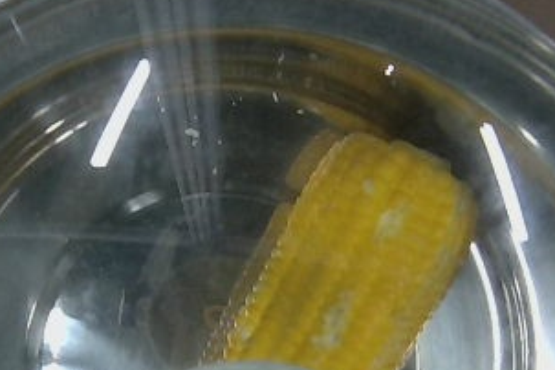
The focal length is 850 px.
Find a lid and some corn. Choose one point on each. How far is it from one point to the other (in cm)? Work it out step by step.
Lid: pixel (10, 250), depth ≈ 25.7 cm
Corn: pixel (356, 262), depth ≈ 23.3 cm
Difference in the image plane ≈ 10.1 cm
Depth difference = 25.7 - 23.3 = 2.4 cm
Straight-line distance = √(difference in the image plane² + depth difference²) = √(10.1² + 2.4²) = 10.4 cm
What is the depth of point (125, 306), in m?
0.283
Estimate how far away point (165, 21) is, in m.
0.193
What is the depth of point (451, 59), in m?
0.193
